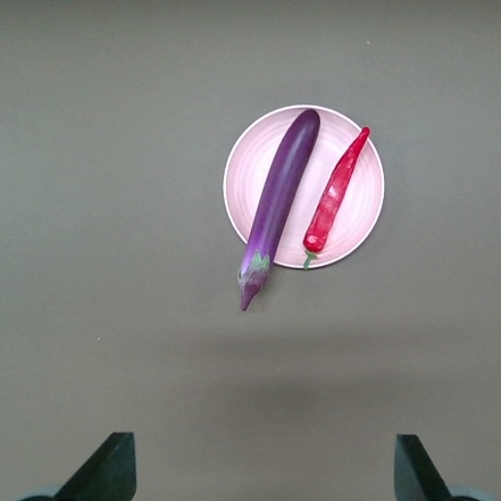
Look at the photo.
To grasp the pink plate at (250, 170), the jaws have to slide left.
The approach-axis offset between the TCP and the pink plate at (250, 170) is 15.8 in.
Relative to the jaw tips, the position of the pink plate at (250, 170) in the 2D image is higher.
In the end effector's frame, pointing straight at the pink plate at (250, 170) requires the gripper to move up.
